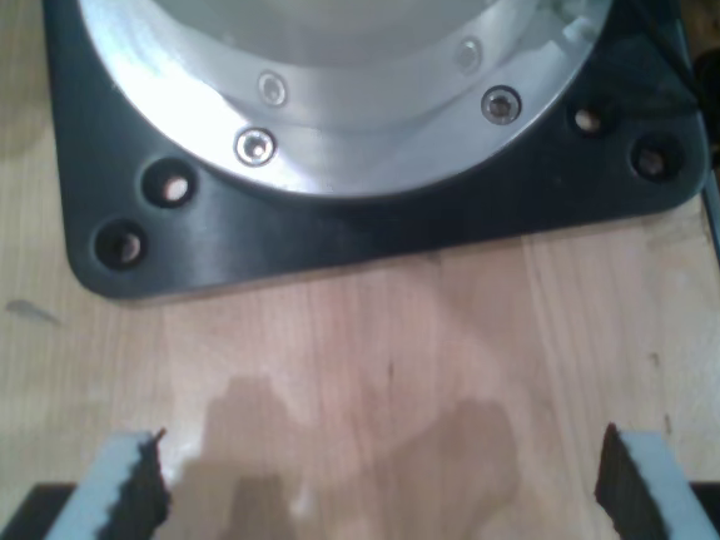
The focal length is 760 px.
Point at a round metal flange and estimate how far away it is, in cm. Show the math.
Position in the image: (357, 135)
Endpoints: (102, 59), (555, 99)
Apparent size = √((555 - 102)² + (99 - 59)²) = 455 px
Physical size ≈ 9.9 cm
Depth = focal length × physical size / apparent size = 760 × 9.9 / 455 = 16.5 cm
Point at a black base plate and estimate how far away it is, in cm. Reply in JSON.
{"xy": [564, 177], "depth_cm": 17.3}
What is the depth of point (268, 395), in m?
0.172
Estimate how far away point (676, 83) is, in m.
0.175
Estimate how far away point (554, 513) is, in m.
0.168
